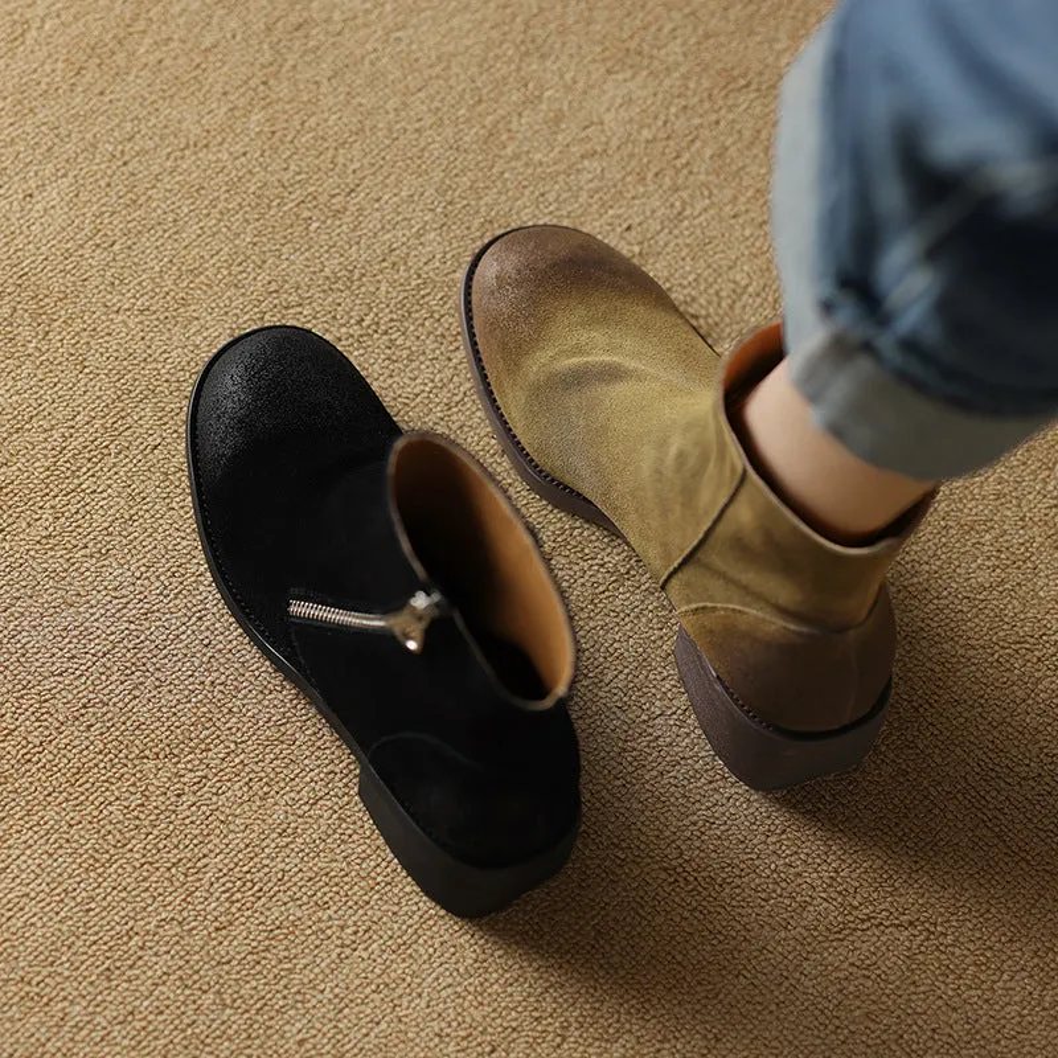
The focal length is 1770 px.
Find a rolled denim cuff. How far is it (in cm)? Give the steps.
Pixel: (898, 413)
Edges: (790, 365), (999, 455)
Size in pixels = sqrt((999 - 790)^2 + (455 - 365)^2) = 228 px
Real size: about 7.4 cm
Depth = focal length * real size / size in pixels = 1770 * 7.4 / 228 = 57.4 cm
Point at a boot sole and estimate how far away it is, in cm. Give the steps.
Pixel: (373, 792)
Edges: (187, 423), (492, 911)
Size in pixels = sqrt((492 - 187)^2 + (911 - 423)^2) = 575 px
Real size: about 23.7 cm
Depth = focal length * real size / size in pixels = 1770 * 23.7 / 575 = 73.0 cm
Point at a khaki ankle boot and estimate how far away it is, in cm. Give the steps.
Pixel: (685, 497)
Edges: (503, 236), (860, 759)
Size in pixels = sqrt((860 - 503)^2 + (759 - 236)^2) = 633 px
Real size: about 27.1 cm
Depth = focal length * real size / size in pixels = 1770 * 27.1 / 633 = 75.8 cm
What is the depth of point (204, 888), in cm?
75.9
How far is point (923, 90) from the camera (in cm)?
52.1
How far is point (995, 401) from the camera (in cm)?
55.7
